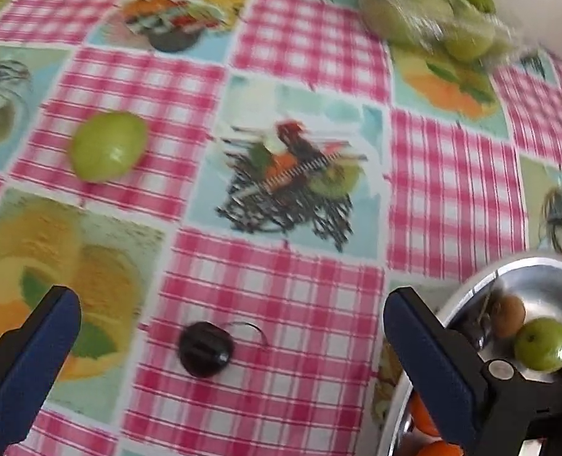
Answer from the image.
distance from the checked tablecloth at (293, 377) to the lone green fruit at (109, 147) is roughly 16 centimetres
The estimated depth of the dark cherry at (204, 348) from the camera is 17 centimetres.
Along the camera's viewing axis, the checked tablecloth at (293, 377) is 19 centimetres out.
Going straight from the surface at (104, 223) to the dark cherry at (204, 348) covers 9 centimetres.
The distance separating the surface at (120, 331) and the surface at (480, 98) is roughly 33 centimetres.
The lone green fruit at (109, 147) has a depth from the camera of 19 centimetres.
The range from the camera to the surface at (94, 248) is 20 centimetres.
